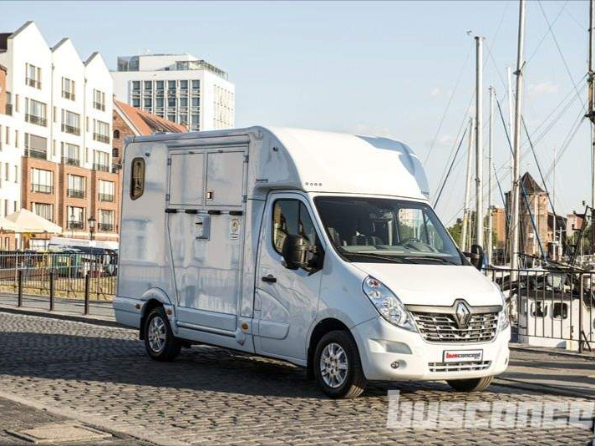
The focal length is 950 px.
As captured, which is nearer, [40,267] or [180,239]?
[180,239]

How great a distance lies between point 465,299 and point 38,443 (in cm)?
452

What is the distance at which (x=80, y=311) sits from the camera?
2301cm

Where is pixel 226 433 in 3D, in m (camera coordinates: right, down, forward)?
(-0.61, 1.80, 8.13)

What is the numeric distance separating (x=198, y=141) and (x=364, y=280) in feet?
12.5

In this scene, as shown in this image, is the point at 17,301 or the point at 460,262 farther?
the point at 17,301

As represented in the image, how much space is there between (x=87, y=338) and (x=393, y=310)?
28.2 ft

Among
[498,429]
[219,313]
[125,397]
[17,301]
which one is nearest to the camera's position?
[498,429]

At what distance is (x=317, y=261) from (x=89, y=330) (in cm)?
921

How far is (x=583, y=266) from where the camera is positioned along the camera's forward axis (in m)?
43.5

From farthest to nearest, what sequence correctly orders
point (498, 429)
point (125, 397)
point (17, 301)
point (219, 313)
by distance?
point (17, 301) → point (219, 313) → point (125, 397) → point (498, 429)

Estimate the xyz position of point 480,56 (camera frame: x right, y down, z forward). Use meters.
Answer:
(7.33, -6.66, 37.84)

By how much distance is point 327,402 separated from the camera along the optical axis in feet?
32.0

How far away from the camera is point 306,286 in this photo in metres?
10.5

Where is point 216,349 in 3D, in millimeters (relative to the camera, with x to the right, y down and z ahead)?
(-1292, 2007, 15038)

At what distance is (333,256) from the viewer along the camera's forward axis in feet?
33.5

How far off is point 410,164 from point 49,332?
8.89 metres

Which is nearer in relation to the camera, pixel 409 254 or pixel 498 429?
pixel 498 429

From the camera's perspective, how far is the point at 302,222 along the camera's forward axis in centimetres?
1082

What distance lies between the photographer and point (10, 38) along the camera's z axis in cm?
7938

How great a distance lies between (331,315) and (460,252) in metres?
2.00

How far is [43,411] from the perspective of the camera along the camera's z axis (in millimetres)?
9029

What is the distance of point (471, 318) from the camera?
9.81 metres
